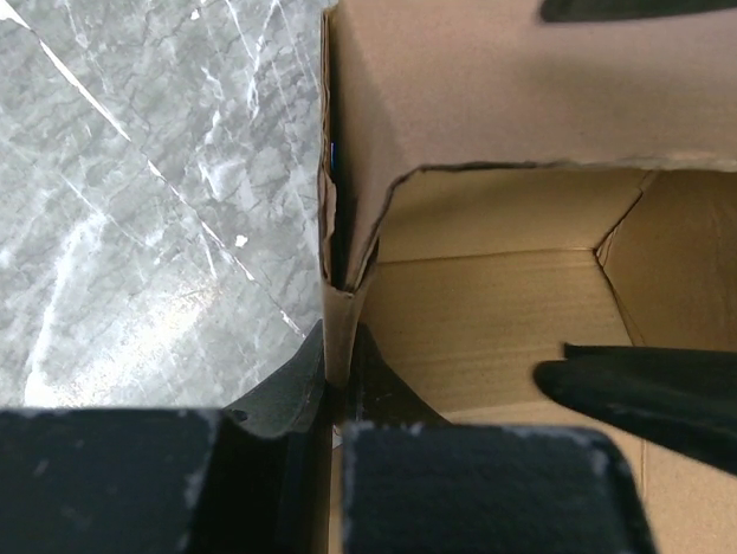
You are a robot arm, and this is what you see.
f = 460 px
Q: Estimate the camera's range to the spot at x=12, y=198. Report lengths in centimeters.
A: 22.2 centimeters.
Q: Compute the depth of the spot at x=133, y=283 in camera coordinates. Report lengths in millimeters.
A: 231 millimeters.
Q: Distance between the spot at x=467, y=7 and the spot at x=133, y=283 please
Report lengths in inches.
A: 8.1 inches.
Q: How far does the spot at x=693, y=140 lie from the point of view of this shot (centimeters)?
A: 7.1 centimeters.
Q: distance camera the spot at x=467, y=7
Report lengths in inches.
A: 3.4 inches.
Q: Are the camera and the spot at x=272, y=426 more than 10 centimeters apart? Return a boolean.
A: False
